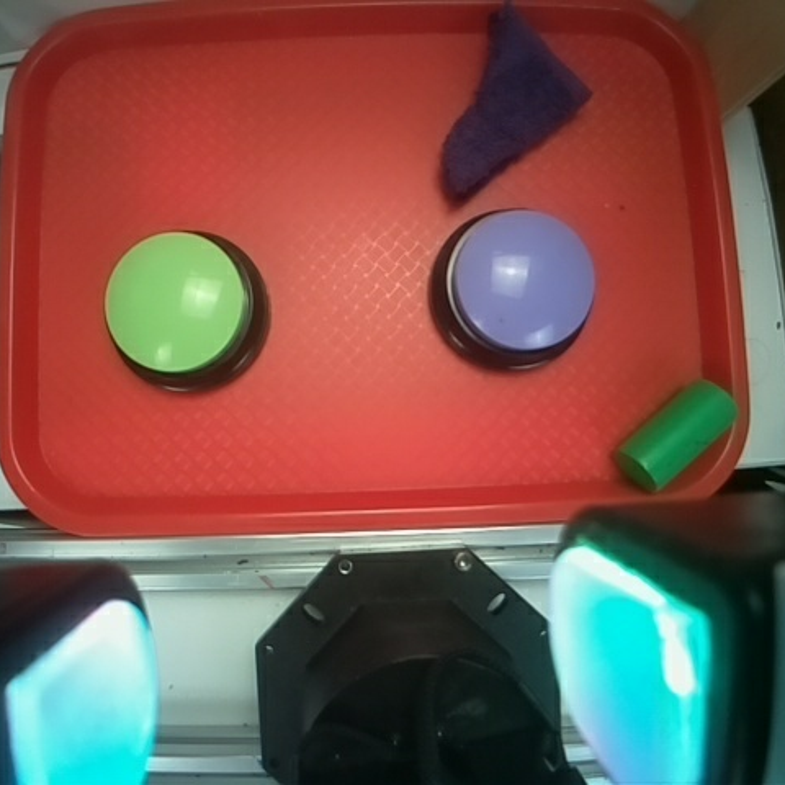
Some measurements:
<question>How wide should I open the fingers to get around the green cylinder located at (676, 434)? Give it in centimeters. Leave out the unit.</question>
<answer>3.1</answer>
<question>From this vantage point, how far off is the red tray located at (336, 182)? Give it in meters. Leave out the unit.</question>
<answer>0.302</answer>
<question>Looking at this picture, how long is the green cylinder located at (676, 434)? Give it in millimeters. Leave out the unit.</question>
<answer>68</answer>
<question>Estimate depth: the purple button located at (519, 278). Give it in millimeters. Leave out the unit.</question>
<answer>264</answer>
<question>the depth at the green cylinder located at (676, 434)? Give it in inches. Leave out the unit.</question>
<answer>10.6</answer>
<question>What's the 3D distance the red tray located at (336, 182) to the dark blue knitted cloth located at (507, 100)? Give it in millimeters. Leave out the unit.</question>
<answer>104</answer>
